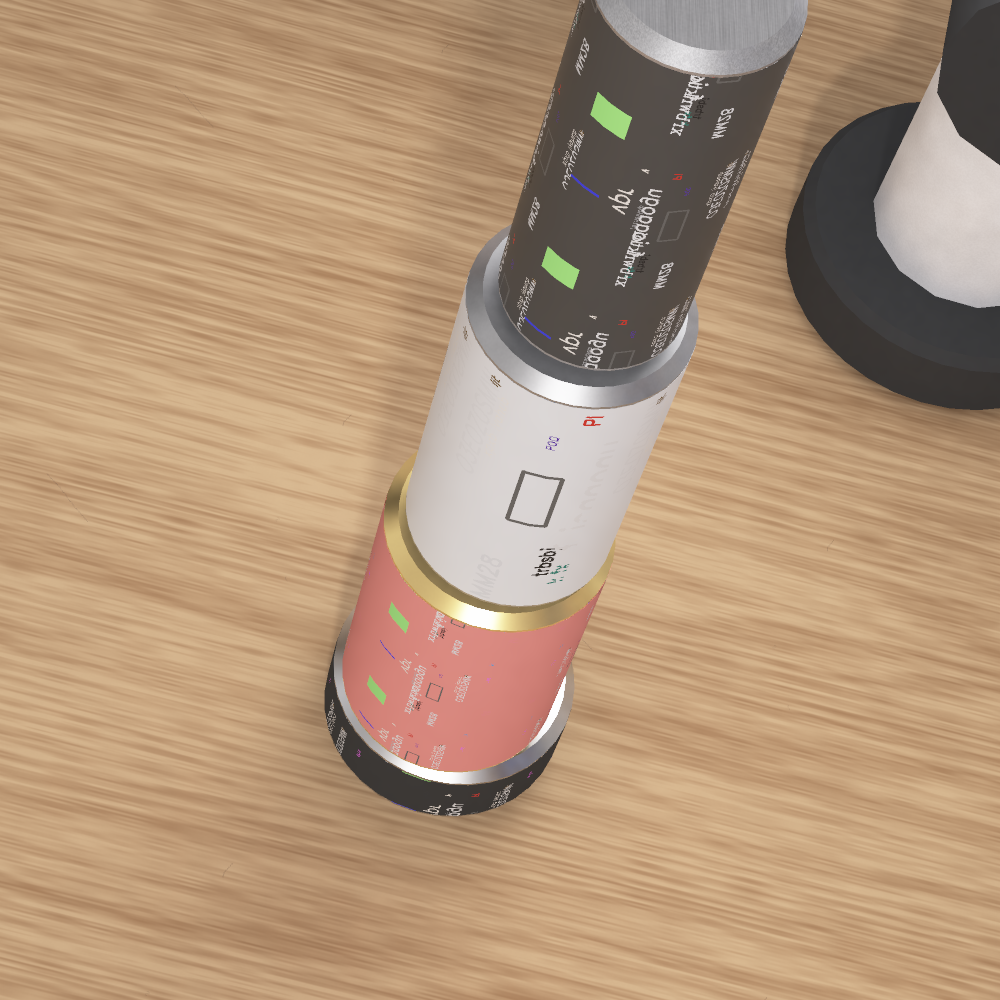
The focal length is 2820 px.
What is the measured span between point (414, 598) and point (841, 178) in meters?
0.34

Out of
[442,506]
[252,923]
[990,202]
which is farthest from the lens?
[990,202]

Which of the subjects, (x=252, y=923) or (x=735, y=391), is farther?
(x=735, y=391)

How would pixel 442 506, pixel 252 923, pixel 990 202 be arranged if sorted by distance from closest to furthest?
pixel 442 506 → pixel 252 923 → pixel 990 202

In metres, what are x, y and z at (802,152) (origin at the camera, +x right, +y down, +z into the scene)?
(0.126, -0.144, 1.171)

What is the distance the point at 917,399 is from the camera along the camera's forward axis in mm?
1110

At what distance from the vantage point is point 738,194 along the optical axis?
1153 mm

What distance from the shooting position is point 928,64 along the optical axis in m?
1.21

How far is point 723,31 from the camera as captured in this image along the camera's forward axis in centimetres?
65.9

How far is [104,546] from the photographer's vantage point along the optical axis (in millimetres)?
1018

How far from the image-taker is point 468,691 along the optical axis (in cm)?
90.1

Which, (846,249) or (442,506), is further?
(846,249)

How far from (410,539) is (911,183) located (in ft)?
1.00

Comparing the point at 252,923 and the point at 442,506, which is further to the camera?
the point at 252,923

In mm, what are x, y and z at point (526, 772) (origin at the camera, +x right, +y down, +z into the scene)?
(9, 94, 972)

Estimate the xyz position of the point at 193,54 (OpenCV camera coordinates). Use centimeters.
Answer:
(-12.4, -18.0, 114.1)

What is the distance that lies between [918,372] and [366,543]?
0.23 m

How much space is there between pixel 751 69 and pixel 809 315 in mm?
465

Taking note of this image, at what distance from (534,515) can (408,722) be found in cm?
14.0

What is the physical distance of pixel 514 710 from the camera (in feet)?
3.02

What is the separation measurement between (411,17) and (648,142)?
0.51m

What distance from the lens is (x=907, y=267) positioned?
3.604ft

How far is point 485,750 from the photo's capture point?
941 mm
